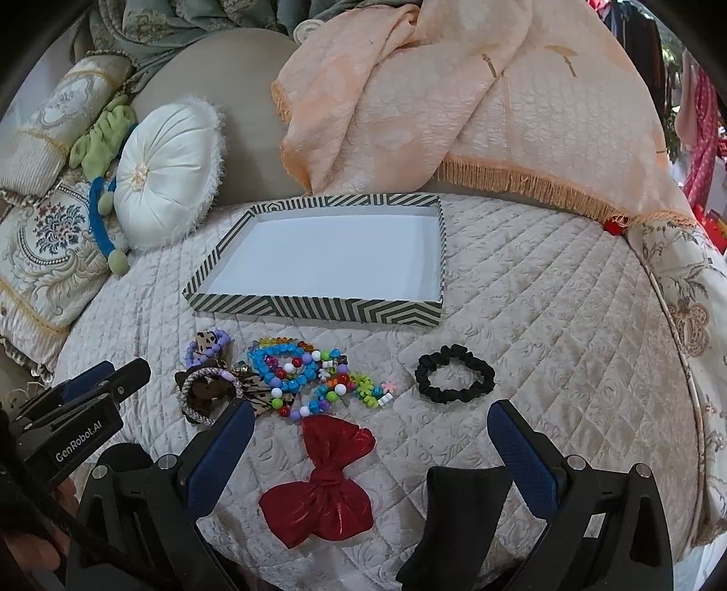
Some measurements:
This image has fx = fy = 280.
### Camera-to-spot at pixel x=301, y=361 range? Measure in cm. Leave out the unit.
24.5

### Camera-to-spot at pixel x=465, y=333 range? Measure in cm. Leave out the unit.
26.7

### Camera-to-spot at pixel x=461, y=555 range? Measure in cm. Leave out the unit.
11.8

### Camera-to-spot at pixel x=189, y=529 range? Measure in cm. Leave out the unit.
4.2

